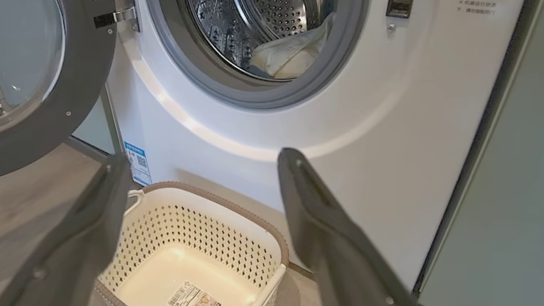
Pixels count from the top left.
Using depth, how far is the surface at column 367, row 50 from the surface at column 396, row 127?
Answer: ~3.6 inches
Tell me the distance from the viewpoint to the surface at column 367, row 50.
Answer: ~16.3 inches
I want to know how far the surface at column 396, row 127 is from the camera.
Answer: ~17.0 inches
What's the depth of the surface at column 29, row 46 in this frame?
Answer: ~17.8 inches
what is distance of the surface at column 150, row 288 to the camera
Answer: ~25.2 inches
